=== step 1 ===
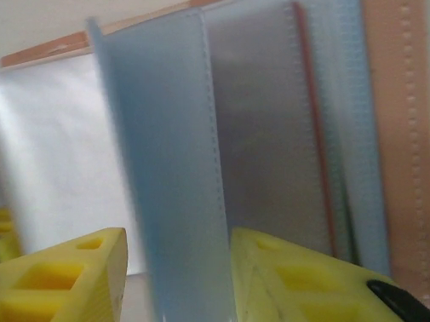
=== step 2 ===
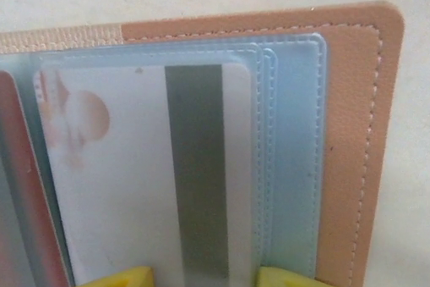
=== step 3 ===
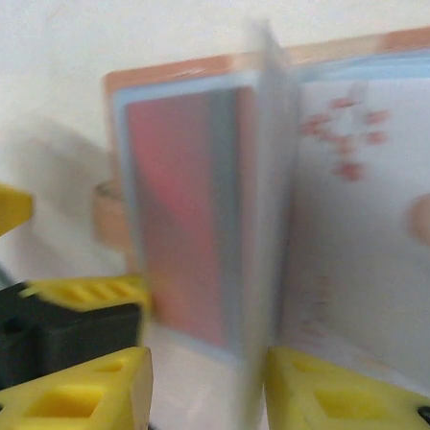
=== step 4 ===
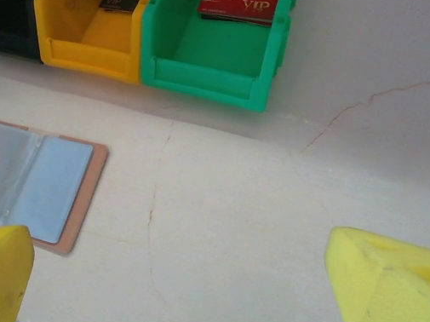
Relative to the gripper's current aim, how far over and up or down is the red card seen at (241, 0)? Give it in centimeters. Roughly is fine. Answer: 7 centimetres right and 3 centimetres up
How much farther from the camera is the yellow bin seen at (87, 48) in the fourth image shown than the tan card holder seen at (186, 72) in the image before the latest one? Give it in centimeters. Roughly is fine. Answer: 21 centimetres
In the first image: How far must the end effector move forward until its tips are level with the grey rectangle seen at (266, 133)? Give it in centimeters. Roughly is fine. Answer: 2 centimetres
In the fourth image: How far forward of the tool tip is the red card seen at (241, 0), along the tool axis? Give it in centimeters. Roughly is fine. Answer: 31 centimetres
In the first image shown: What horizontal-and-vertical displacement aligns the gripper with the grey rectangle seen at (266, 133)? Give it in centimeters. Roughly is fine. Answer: 3 centimetres right and 2 centimetres up
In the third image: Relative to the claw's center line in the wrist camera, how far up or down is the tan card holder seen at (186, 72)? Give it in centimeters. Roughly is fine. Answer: 6 centimetres up
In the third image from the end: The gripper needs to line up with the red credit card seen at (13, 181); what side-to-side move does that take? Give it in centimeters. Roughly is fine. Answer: 6 centimetres left
